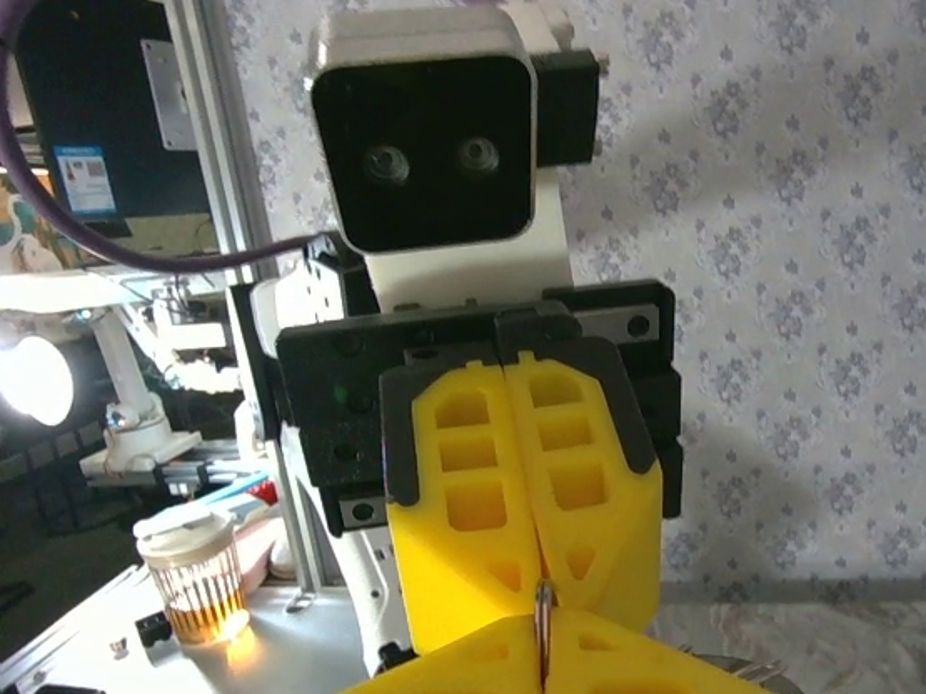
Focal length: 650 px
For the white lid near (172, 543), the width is 4.8 cm.
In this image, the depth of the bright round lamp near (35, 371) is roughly 95.3 cm.
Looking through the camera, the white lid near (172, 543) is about 65.5 cm away.
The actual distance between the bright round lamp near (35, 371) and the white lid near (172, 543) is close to 51.2 cm.
